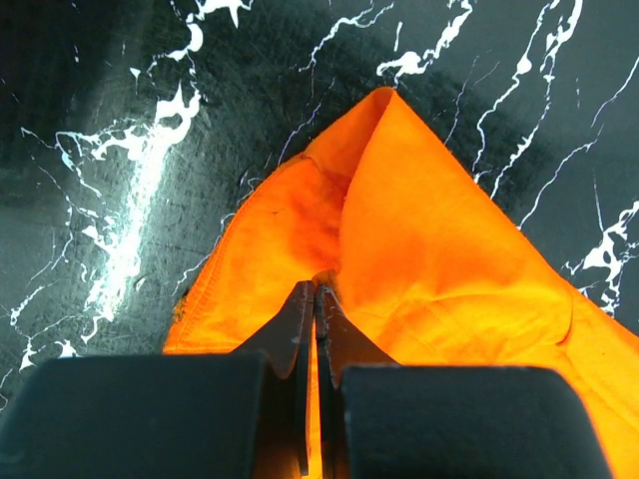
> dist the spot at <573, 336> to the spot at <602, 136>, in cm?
roughly 11.2 centimetres
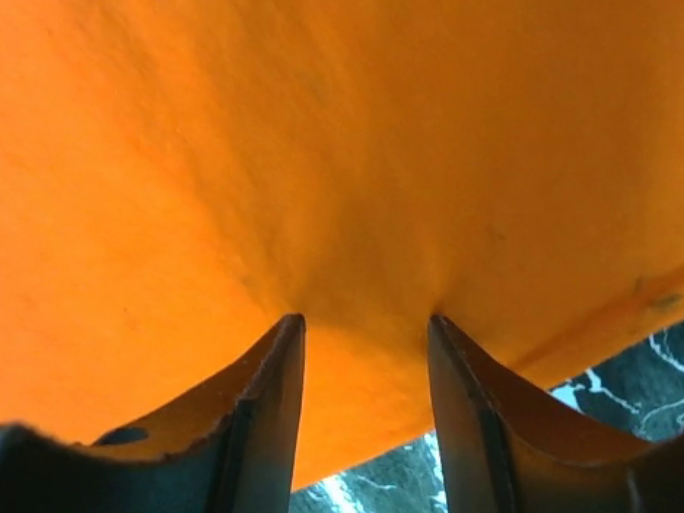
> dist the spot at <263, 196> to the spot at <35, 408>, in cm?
roughly 12.8 centimetres
